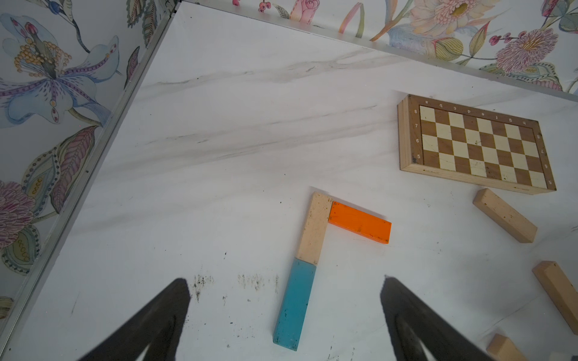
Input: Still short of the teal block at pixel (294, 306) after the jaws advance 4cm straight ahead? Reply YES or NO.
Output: YES
